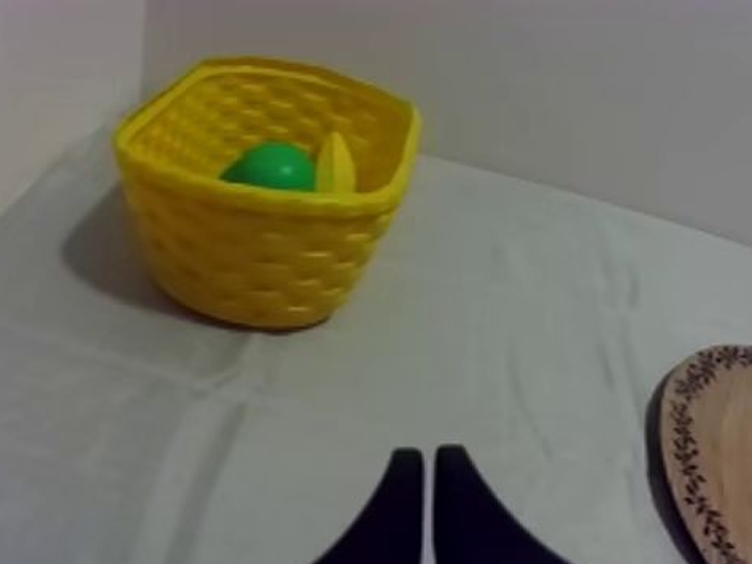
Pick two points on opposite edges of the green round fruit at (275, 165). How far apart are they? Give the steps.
True span ~ 5.9 cm
Edges: (235, 162), (314, 168)
Apparent span = sqrt((314 - 235)**2 + (168 - 162)**2) = 79 px
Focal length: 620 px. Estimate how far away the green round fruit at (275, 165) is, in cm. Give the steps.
Depth = focal length * true span / apparent span = 620 * 5.9 / 79 = 46.3 cm
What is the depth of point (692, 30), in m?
0.54
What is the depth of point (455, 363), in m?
0.41
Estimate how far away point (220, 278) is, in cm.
35.1
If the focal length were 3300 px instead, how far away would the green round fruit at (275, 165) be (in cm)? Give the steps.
Depth = focal length * true span / apparent span = 3300 * 5.9 / 79 = 246.5 cm
